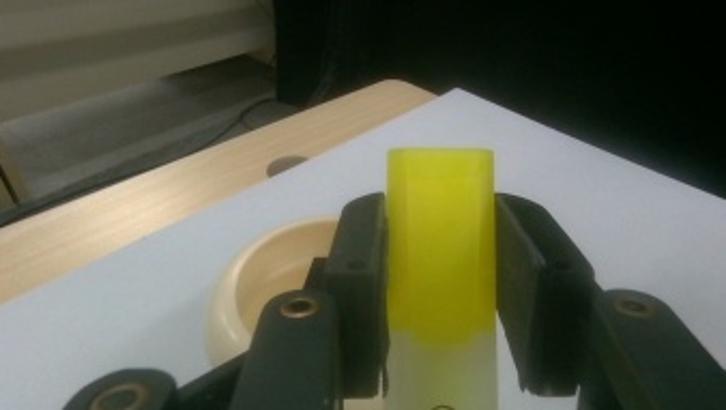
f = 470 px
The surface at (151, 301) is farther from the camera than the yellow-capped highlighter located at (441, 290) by 21.0 centimetres.
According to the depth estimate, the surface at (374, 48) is 132.1 centimetres from the camera.
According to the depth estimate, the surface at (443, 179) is 8.4 centimetres from the camera.
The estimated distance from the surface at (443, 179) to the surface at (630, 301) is 3.6 centimetres.
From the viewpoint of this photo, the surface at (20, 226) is 37.0 centimetres away.
